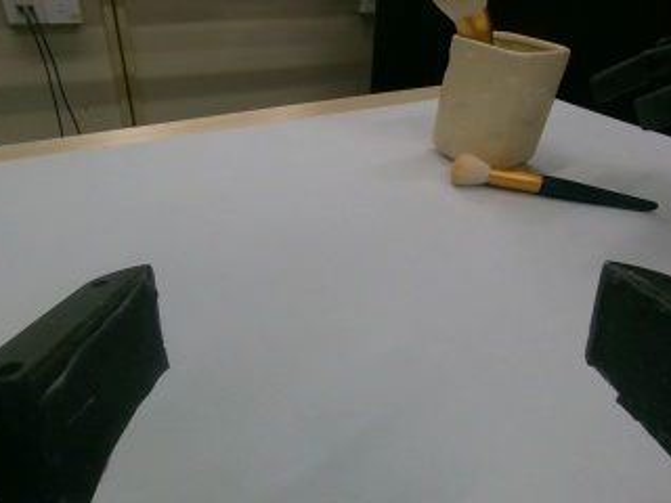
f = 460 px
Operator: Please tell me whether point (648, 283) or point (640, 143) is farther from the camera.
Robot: point (640, 143)
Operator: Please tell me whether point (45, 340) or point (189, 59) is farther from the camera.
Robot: point (189, 59)
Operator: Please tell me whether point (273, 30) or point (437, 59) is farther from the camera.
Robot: point (273, 30)
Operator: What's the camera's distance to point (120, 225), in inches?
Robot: 12.2
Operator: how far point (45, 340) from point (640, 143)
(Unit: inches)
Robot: 24.7
